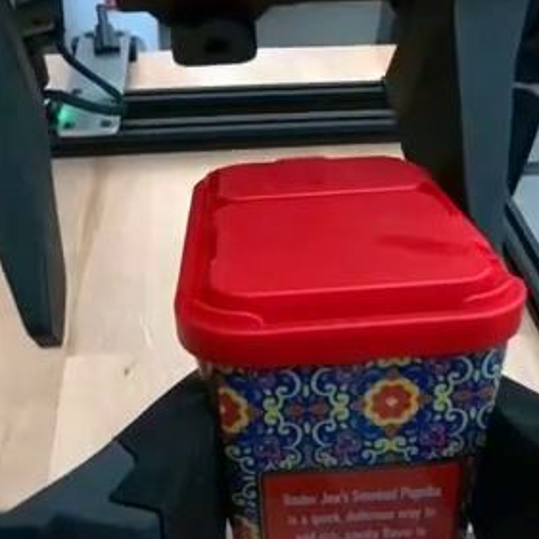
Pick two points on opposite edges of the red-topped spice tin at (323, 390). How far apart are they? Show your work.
Actual size ≈ 3.8 cm
Endpoints: (211, 390), (497, 390)
Size in pixels = 497 - 211 = 286 px
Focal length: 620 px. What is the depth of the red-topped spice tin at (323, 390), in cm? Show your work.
Distance from the camera = focal length * actual size / size in pixels = 620 * 3.8 / 286 = 8.2 cm
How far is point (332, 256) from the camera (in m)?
0.09
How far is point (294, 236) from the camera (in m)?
0.09
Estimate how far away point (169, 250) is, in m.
0.45
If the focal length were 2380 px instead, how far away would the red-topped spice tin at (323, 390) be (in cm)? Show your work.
Distance from the camera = focal length * actual size / size in pixels = 2380 * 3.8 / 286 = 31.6 cm
